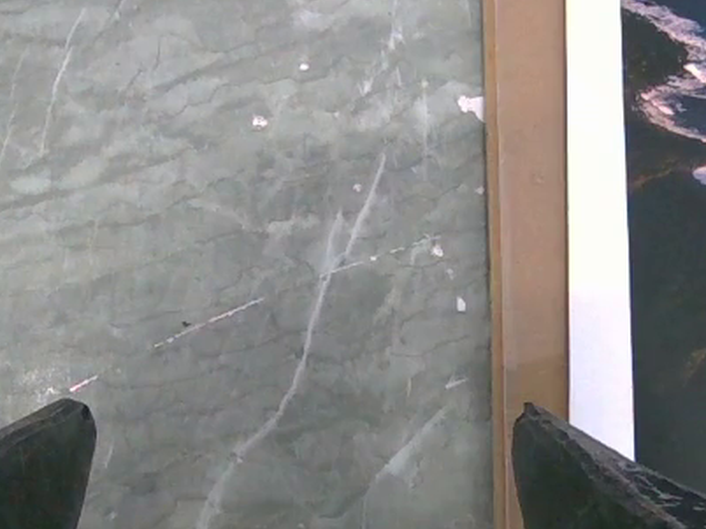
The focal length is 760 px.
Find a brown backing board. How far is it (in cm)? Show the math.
Pixel: (531, 361)
Endpoints: (493, 322), (566, 320)
Size in pixels = sqrt((566 - 493)^2 + (322 - 320)^2) = 73 px
Actual size: about 1.9 cm
Depth = focal length * actual size / size in pixels = 760 * 1.9 / 73 = 19.8 cm
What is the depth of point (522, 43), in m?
0.22
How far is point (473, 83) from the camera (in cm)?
22.0
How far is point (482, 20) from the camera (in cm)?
22.8
